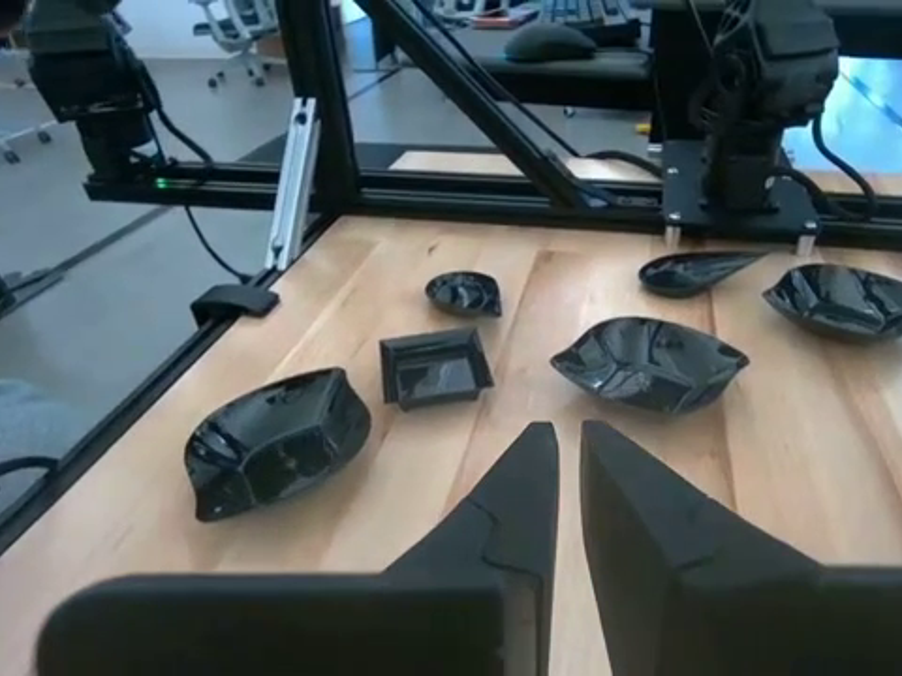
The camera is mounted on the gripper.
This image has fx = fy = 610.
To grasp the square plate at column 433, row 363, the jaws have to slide left.
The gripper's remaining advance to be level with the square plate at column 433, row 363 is 25 cm.
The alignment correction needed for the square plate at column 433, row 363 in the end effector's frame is 6 cm left and 9 cm down.
